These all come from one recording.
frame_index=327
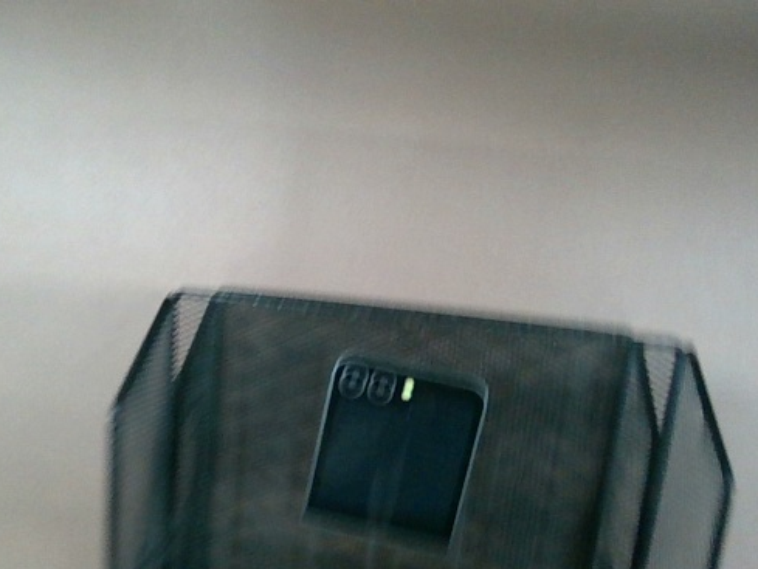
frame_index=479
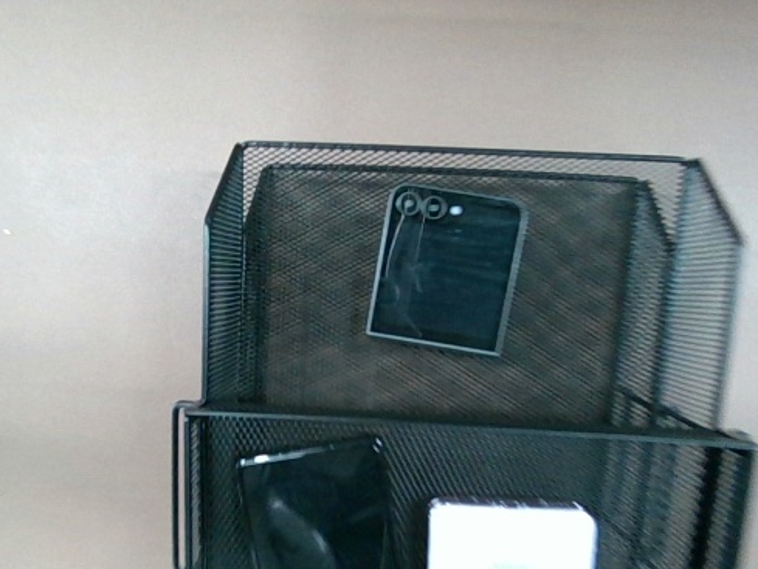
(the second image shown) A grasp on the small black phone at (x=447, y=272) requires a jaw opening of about 72 mm.
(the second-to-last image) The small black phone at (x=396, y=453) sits 280 mm from the camera.
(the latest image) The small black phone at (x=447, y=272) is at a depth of 320 mm.
